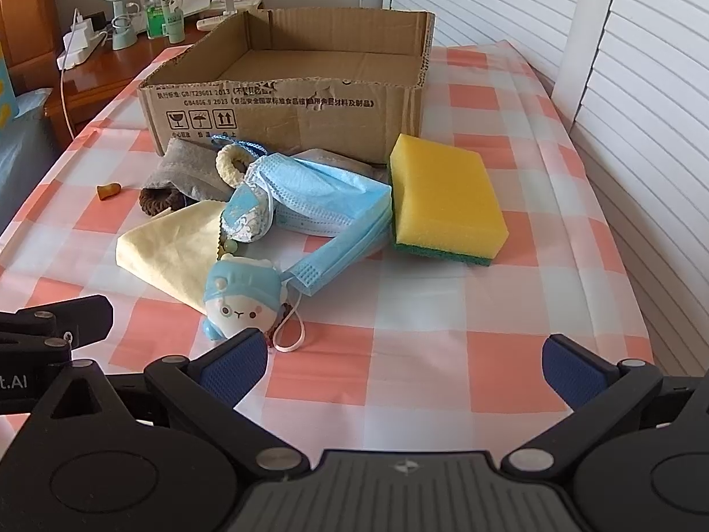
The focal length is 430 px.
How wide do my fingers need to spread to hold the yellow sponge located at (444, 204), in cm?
About 7.4 centimetres
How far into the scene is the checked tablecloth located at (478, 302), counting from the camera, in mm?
About 266 millimetres
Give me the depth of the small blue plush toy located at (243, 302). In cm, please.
About 21.1 centimetres
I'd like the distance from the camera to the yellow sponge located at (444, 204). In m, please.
About 0.269 metres
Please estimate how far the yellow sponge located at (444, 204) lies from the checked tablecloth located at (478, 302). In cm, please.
About 6.5 centimetres
